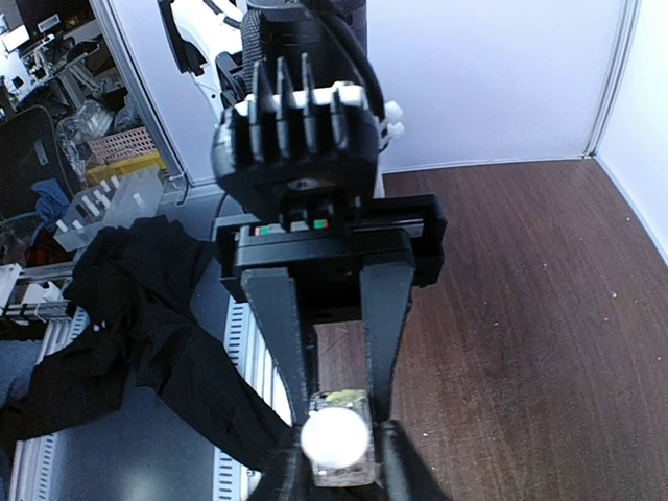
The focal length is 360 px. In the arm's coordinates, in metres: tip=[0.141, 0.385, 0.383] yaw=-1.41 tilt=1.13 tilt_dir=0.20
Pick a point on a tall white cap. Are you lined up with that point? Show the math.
Tall white cap: pixel (334, 439)
Where the gripper would land if it went straight down: (344, 437)
Offset right in the image ≈ -0.001 m
Offset up in the image ≈ -0.004 m
Image right, in the arm's axes = (cos(yaw), sin(yaw)) = (cos(-1.41), sin(-1.41)) = (0.160, -0.987)
Image up, in the arm's axes = (-sin(yaw), cos(yaw)) = (0.987, 0.160)
Move = offset right * image right + offset up * image up = -0.001 * (0.160, -0.987) + (-0.004) * (0.987, 0.160) = (-0.004, 0.000) m
Goal = tip + move = (0.141, 0.385) + (-0.004, 0.000) = (0.137, 0.385) m
Distance to move = sqrt((-0.004)^2 + 0.000^2) = 0.004 m
Lined up (within 0.02 m)? 0.004 < 0.02, so yes
